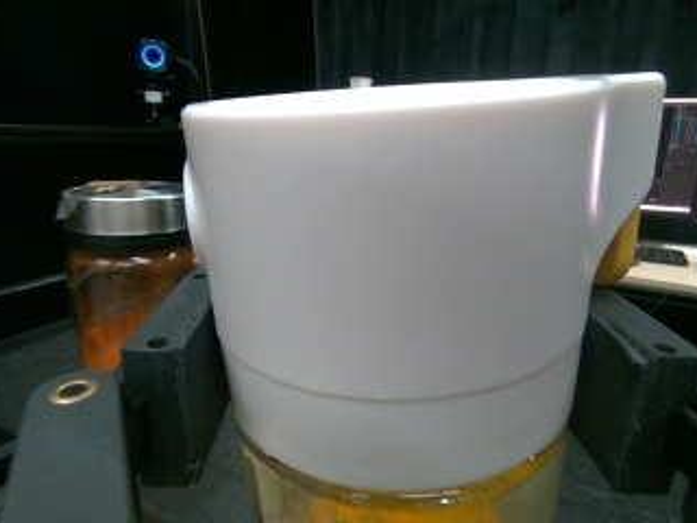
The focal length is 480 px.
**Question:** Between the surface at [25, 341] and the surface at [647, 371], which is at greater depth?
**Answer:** surface at [25, 341]

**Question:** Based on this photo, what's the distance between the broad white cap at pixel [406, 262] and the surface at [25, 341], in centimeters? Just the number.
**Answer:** 30.8

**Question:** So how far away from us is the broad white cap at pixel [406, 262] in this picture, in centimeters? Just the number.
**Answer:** 5.4

